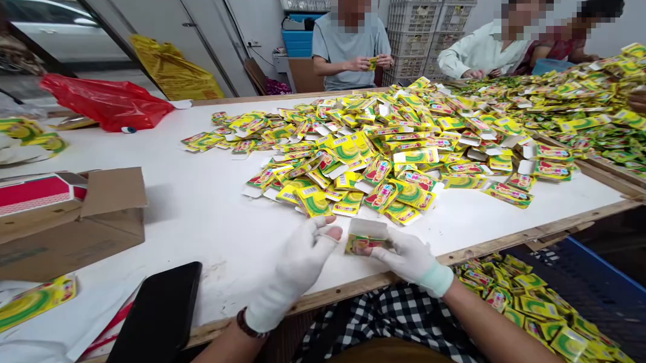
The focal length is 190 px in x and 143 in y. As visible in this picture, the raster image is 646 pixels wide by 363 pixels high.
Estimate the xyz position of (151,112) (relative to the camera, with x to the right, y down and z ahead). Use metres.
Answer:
(-0.688, -0.382, 0.944)

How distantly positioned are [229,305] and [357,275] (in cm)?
20.9

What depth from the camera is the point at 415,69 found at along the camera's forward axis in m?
2.247

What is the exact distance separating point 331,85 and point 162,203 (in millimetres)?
1351

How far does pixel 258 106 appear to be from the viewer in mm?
972

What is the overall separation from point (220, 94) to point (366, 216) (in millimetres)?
2401

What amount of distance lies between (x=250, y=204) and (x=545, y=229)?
650 millimetres

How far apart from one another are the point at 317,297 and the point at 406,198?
28.3 cm

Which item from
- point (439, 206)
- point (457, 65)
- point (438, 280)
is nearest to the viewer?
point (438, 280)

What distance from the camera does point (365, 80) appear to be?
49.77 inches

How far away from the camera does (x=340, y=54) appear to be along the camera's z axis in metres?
1.138

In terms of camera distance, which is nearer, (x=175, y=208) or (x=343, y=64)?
(x=175, y=208)

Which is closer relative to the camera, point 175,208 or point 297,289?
point 297,289

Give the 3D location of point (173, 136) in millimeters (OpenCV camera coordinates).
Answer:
(-541, -225, 841)

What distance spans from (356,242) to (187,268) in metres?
0.312

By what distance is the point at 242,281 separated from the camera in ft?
1.221

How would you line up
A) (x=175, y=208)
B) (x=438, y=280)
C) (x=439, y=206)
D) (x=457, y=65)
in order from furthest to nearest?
(x=457, y=65) > (x=175, y=208) > (x=439, y=206) > (x=438, y=280)

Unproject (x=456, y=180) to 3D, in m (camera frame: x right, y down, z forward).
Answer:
(0.340, -0.002, 0.434)

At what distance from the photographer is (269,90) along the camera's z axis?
2414 millimetres

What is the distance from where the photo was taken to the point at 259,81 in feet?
7.230

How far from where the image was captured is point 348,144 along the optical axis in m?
0.468

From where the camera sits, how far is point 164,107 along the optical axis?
1.016 metres

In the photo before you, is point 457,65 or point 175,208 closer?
point 175,208
